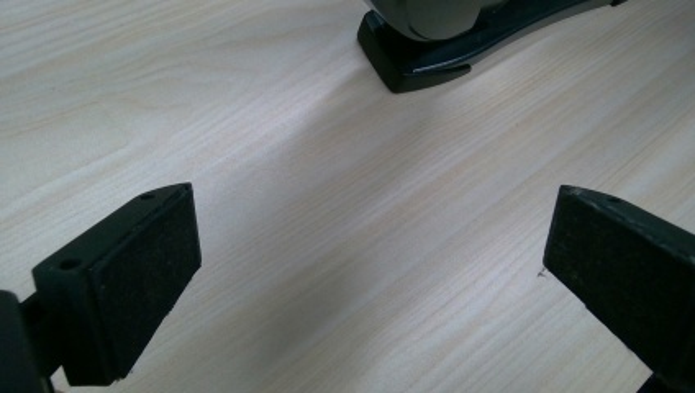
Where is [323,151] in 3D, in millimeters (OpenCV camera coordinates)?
(-12, -23, 179)

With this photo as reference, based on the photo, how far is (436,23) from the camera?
148mm

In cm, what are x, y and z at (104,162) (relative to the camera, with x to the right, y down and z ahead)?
(-11.2, -1.6, 16.2)

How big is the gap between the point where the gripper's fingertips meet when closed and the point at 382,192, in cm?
6.6

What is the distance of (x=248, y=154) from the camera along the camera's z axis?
0.567 feet

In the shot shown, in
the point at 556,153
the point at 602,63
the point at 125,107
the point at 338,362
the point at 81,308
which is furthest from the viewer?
the point at 602,63

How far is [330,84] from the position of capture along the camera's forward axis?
0.192 m

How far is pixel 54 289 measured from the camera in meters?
0.055

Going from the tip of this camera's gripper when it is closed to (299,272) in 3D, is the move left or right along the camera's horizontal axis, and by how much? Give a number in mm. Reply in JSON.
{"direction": "left", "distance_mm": 31}

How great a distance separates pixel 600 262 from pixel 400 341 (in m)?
0.099

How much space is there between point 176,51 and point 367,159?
0.377ft

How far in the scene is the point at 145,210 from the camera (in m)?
0.074

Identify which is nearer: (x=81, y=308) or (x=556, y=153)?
(x=81, y=308)

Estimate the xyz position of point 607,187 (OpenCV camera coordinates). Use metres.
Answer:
(0.145, -0.005, 0.197)

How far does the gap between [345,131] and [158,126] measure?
3.59 inches

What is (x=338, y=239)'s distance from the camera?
167mm

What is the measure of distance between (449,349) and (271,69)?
0.164m

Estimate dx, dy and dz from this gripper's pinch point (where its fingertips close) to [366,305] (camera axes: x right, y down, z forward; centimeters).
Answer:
(-0.1, 4.7, 4.8)

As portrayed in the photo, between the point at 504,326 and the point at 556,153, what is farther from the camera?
the point at 556,153

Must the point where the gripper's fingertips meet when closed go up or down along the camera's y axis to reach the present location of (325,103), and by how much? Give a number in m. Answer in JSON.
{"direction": "up", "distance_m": 0.051}

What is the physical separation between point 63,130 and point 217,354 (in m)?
0.125

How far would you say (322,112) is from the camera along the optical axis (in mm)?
186

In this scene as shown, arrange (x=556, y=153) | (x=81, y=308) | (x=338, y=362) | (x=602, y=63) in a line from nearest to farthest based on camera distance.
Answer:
(x=81, y=308)
(x=338, y=362)
(x=556, y=153)
(x=602, y=63)

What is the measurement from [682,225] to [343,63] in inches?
8.25

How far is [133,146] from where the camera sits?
166 millimetres

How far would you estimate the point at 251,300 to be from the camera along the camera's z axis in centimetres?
15.3
